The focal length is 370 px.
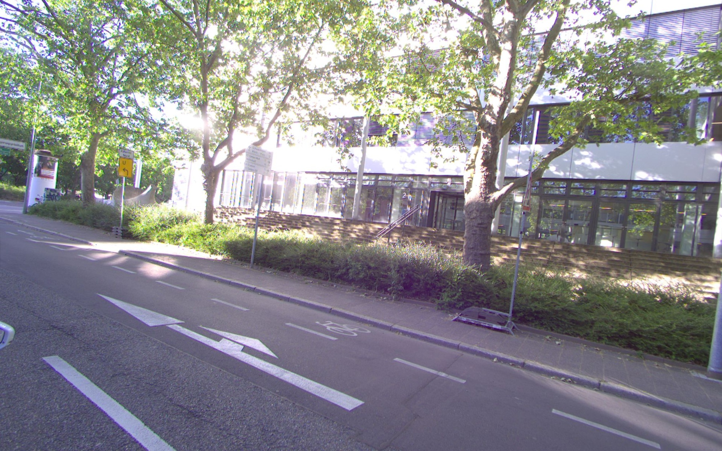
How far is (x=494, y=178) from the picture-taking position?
867 centimetres

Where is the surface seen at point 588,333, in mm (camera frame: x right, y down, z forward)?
(4220, 1767, 6942)

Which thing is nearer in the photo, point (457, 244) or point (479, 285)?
point (479, 285)

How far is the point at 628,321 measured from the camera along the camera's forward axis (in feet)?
22.0

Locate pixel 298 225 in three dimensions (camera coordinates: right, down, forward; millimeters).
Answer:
(-3566, -545, 20572)

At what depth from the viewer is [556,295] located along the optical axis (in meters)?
7.58

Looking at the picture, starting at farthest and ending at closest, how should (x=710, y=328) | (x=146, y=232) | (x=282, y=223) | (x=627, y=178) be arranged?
(x=282, y=223)
(x=627, y=178)
(x=146, y=232)
(x=710, y=328)

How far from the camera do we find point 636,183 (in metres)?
17.3

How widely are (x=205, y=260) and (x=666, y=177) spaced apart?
19.4 m

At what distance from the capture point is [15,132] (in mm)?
37921

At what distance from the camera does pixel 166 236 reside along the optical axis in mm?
14111

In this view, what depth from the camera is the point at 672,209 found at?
22968mm

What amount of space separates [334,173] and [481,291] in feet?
65.0

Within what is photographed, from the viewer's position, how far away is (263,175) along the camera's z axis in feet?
36.9

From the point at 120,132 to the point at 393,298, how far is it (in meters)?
19.9

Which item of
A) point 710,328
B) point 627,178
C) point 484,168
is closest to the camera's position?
point 710,328

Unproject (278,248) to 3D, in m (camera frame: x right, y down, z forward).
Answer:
(-2.64, 0.38, 11.69)

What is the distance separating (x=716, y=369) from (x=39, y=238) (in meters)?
18.4

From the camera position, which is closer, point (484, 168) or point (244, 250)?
point (484, 168)

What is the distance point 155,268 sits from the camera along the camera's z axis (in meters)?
9.87

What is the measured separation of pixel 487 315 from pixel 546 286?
193 cm

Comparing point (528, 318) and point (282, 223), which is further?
point (282, 223)

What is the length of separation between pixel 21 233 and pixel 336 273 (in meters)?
12.5
